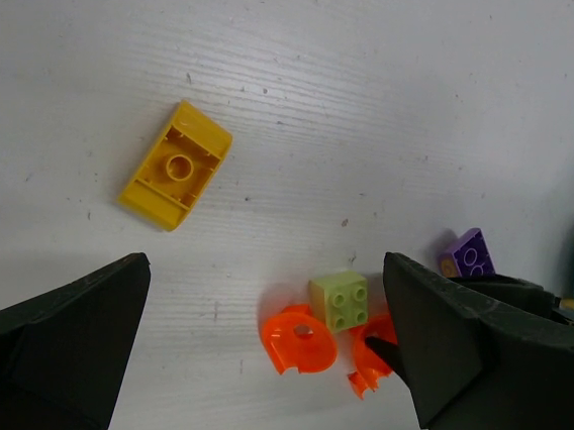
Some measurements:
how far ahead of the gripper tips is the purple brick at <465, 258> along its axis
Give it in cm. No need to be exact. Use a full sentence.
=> The approach-axis offset between the TCP and the purple brick at <465, 258> is 8 centimeters.
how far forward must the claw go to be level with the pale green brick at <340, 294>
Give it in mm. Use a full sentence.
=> The forward offset of the pale green brick at <340, 294> from the gripper's fingertips along the gripper's axis is 35 millimeters.
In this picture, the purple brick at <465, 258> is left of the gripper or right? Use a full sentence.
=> Compared with the jaws, the purple brick at <465, 258> is off to the right.
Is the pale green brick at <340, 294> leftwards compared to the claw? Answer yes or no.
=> no
